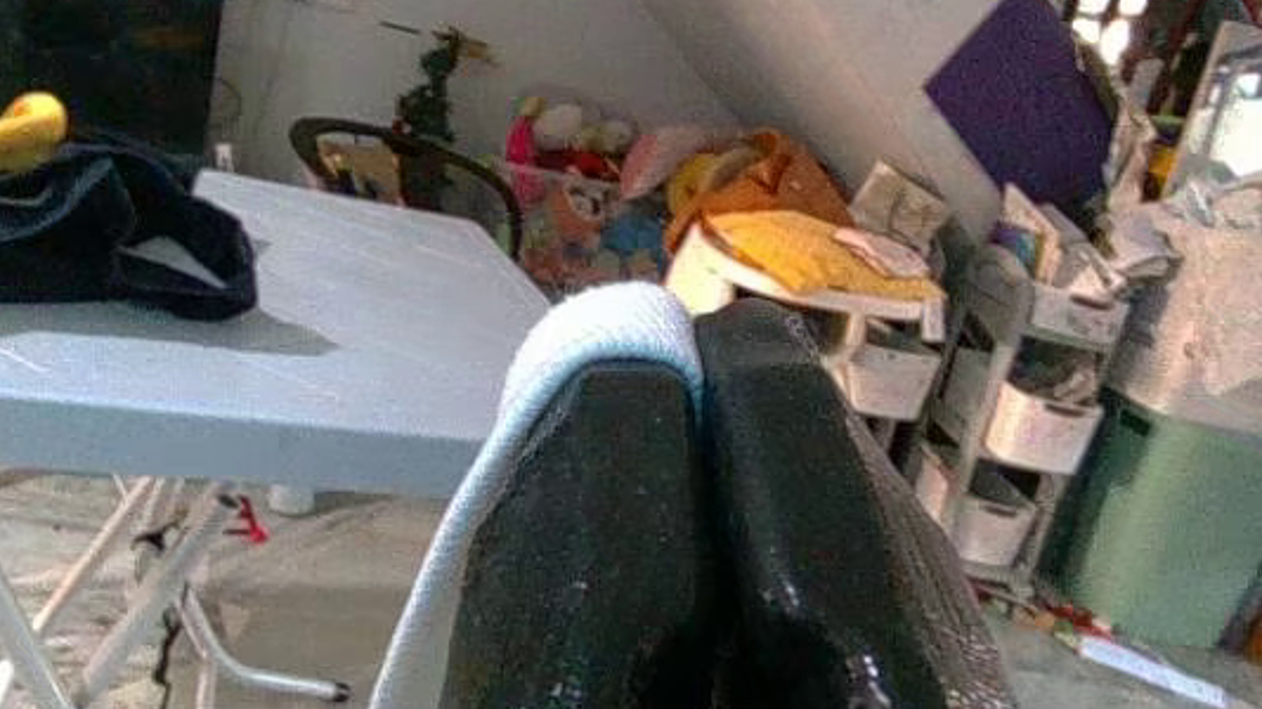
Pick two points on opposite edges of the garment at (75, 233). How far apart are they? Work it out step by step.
Physical span ≈ 11.2 cm
Endpoints: (72, 300), (80, 142)
Apparent span = √((80 - 72)² + (300 - 142)²) = 158 px
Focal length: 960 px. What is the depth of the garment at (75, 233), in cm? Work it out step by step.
Depth = focal length · physical span / apparent span = 960 · 11.2 / 158 = 68.1 cm
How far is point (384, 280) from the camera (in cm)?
92.0
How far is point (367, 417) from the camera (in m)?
0.602
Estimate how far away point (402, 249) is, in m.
1.080
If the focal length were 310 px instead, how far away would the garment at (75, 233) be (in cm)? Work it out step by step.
Depth = focal length · physical span / apparent span = 310 · 11.2 / 158 = 22.0 cm
